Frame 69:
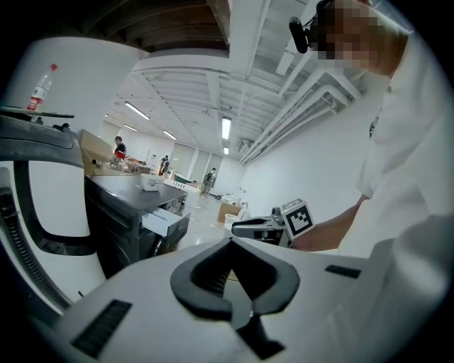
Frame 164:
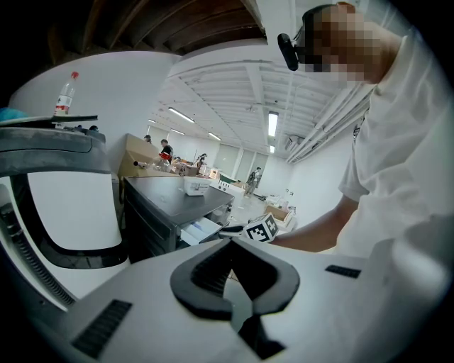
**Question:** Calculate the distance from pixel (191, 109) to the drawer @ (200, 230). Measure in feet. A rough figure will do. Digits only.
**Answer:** 14

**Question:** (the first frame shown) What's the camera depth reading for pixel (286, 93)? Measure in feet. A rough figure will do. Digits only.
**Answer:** 4

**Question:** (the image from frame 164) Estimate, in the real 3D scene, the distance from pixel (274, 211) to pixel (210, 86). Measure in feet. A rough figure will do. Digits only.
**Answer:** 11

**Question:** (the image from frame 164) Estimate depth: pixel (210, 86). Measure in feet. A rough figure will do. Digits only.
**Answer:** 6

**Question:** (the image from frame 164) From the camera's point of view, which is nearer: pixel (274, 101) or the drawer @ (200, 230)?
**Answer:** drawer @ (200, 230)

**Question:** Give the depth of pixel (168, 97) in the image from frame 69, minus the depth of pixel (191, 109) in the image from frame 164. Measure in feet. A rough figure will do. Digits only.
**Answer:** -4

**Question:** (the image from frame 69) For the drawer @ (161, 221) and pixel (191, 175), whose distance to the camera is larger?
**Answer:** pixel (191, 175)

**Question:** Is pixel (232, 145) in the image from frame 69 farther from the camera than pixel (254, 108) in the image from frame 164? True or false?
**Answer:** True.

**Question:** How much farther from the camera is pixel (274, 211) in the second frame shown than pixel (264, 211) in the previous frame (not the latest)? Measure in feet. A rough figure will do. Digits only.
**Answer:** 2

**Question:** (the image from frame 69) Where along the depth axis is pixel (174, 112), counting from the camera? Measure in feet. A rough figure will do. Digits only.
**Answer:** 10

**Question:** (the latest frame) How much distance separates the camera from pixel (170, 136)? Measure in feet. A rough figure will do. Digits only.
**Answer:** 17

